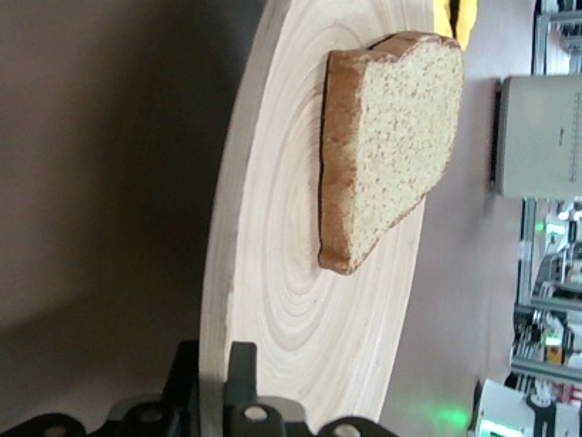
Operator: Given 130 mm, is the plate at x=288, y=267 nearer the camera than that?
Robot: No.
Operator: Please tell me the depth of point x=83, y=144 as seen from the camera. Use millimeters. Just the number.
Robot: 199
Operator: what depth is point x=125, y=13 at
Use millimeters. Just the number.
Robot: 211
Operator: How do point x=303, y=223 and point x=74, y=263 compare, which is closer to the camera?
Robot: point x=74, y=263
Operator: Which is nearer to us in this shot, point x=61, y=324 or point x=152, y=100?
Robot: point x=61, y=324
Operator: Looking at this photo, what's the depth of point x=161, y=51? Use millimeters. Just the number.
Robot: 233
